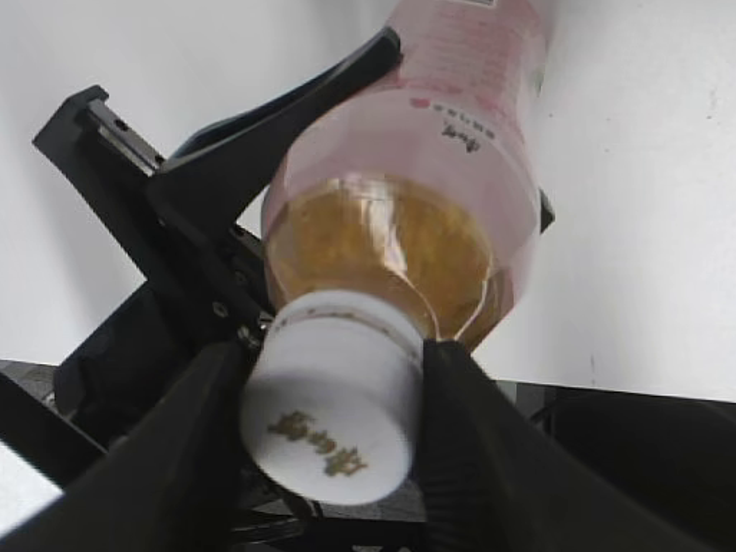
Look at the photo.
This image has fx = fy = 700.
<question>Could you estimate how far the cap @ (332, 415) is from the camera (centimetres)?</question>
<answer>10.5 centimetres.</answer>
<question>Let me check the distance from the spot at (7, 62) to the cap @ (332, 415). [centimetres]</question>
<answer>38.7 centimetres.</answer>
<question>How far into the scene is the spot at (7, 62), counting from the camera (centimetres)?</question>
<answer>40.0 centimetres.</answer>
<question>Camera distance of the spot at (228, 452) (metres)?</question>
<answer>0.101 metres.</answer>
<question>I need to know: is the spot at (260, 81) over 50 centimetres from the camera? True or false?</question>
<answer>False.</answer>
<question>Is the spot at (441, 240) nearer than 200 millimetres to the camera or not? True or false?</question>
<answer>True.</answer>
